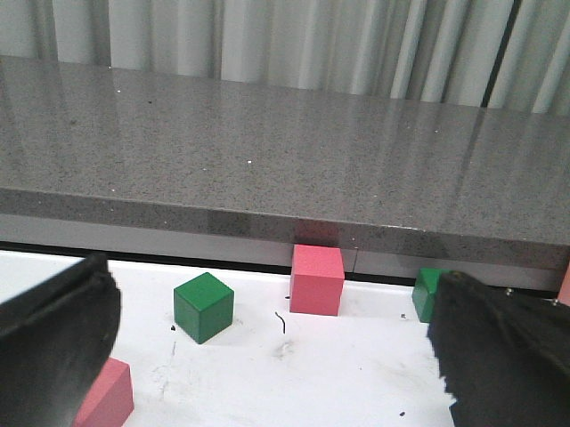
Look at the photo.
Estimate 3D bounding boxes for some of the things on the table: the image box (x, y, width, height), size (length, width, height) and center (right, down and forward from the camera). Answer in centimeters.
1. green block: [174, 273, 60, 71], [4.8, 4.7, 4.9], [-9.1, 10.9, 49.2] cm

